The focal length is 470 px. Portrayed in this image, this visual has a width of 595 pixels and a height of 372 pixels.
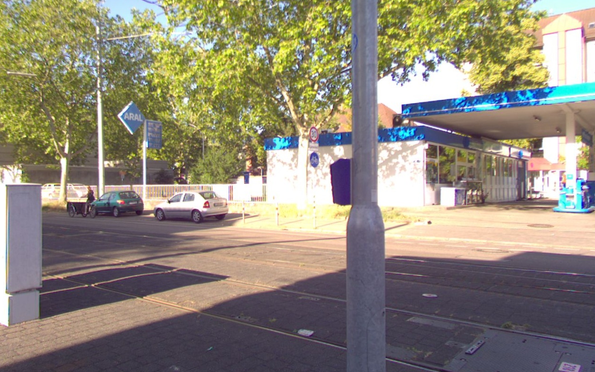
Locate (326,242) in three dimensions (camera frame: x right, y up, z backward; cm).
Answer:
(74, -146, -1287)

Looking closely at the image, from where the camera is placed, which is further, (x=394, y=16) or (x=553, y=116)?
(x=553, y=116)

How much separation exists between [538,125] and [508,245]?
1782 centimetres

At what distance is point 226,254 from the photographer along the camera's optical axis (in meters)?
9.41

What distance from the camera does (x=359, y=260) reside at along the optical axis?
8908 mm

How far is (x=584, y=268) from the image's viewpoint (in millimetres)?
8533

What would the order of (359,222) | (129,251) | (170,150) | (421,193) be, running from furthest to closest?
(170,150) → (421,193) → (359,222) → (129,251)

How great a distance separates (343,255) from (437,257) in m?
1.78

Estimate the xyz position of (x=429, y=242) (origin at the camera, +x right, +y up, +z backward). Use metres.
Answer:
(3.64, -1.54, -13.76)

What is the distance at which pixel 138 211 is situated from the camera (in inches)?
992

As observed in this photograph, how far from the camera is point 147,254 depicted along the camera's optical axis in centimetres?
934

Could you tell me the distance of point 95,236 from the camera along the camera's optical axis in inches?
504

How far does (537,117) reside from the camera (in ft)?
81.6

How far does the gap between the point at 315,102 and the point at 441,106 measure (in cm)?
639

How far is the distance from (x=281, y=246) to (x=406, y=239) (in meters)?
5.57

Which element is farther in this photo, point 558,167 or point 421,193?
point 558,167

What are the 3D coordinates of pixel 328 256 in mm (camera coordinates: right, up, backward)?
(589, -1359, -9466)

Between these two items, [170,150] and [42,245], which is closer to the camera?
[42,245]

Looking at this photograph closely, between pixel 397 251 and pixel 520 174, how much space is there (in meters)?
38.4

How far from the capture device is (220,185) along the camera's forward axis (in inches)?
1256

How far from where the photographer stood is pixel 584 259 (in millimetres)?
10051

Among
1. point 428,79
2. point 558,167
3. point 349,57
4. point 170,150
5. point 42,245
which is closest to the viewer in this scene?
point 349,57

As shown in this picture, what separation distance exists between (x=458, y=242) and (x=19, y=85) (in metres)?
28.9
